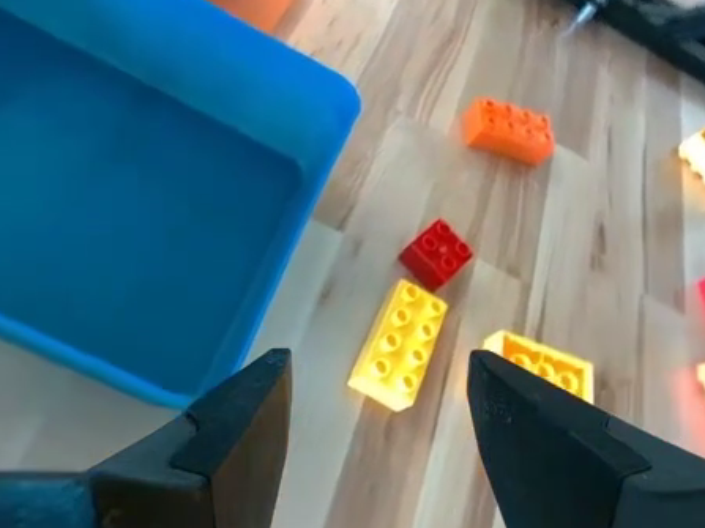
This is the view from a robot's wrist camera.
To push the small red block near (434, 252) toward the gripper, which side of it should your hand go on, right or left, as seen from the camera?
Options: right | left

right

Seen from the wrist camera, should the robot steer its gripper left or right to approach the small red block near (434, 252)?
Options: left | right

right

